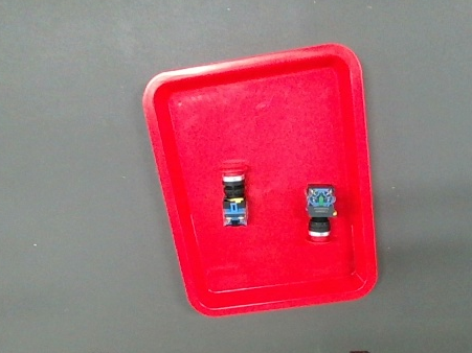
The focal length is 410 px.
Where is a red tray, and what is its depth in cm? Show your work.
Location: (281, 116)
Edge pixels: (247, 58), (288, 306)
Size in pixels = √((288 - 247)² + (306 - 58)²) = 251 px
Actual size ≈ 33.2 cm
Distance from the camera = focal length × actual size / size in pixels = 410 × 33.2 / 251 = 54.2 cm
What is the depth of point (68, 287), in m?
0.602
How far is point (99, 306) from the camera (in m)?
0.610
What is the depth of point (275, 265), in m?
0.583
